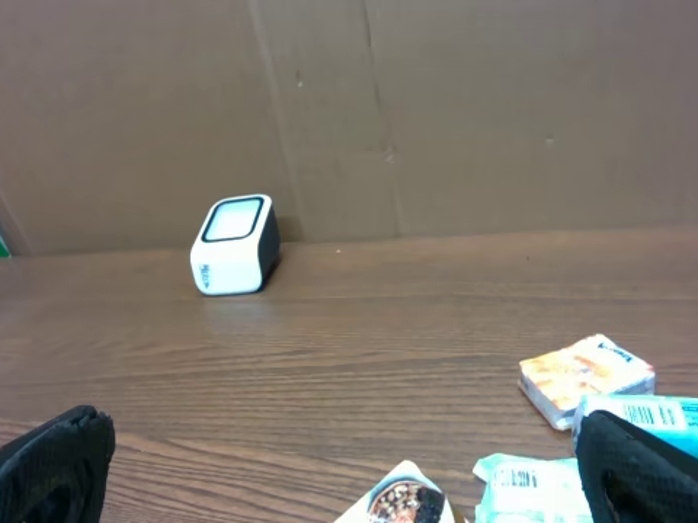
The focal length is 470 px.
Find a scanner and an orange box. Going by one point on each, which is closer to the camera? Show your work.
Scanner: at (237, 241), depth ≈ 57.0 cm
Orange box: at (589, 379), depth ≈ 31.7 cm
Depths: 31.7 < 57.0
Answer: orange box
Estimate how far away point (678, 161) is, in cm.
51.6
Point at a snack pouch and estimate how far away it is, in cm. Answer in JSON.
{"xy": [404, 500], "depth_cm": 24.8}
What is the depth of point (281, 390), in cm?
40.4
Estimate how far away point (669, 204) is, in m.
0.538
